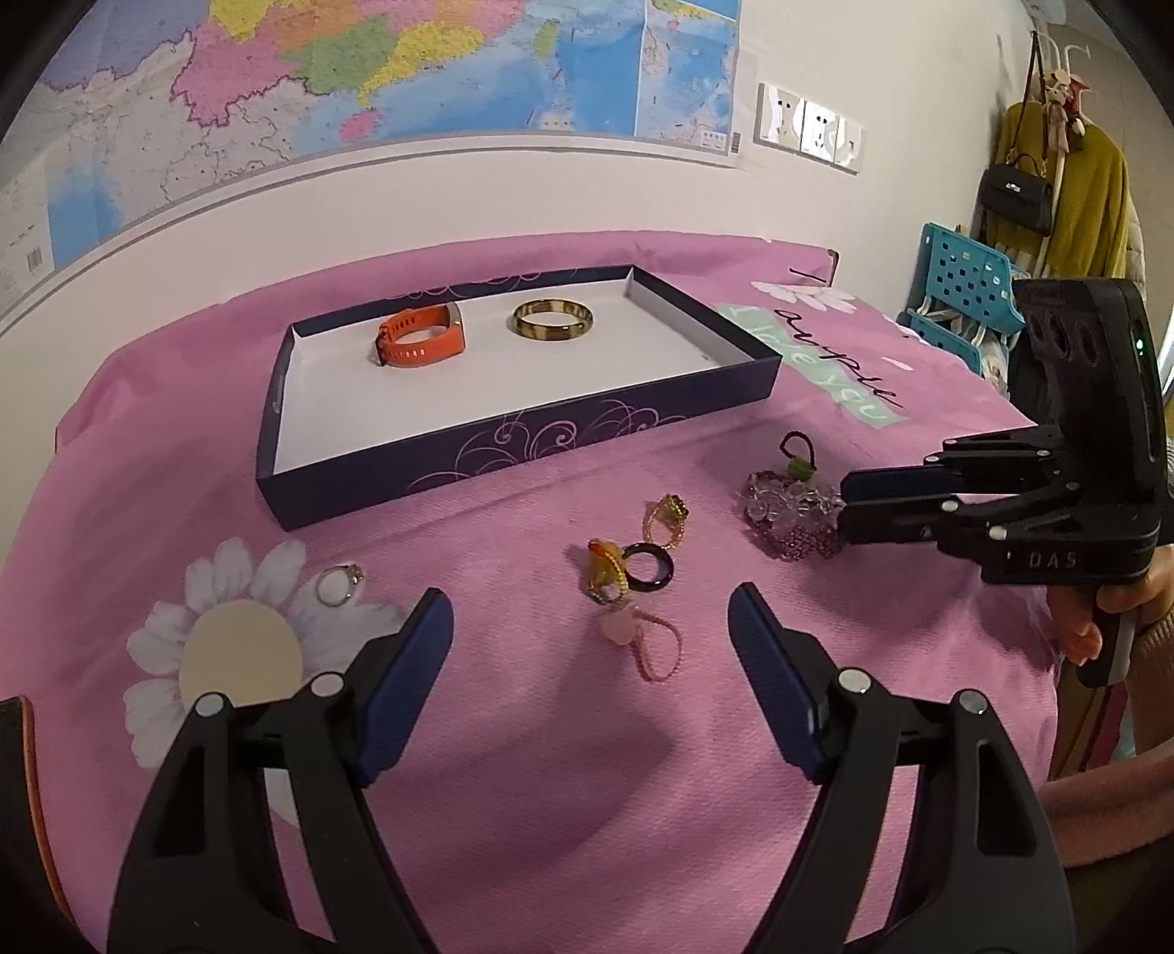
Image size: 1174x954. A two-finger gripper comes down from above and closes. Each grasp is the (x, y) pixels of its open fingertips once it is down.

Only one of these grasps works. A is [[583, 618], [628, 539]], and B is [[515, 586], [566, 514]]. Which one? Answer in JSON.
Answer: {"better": "A", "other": "misses"}

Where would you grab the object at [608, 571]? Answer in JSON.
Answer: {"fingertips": [[548, 531], [675, 619]]}

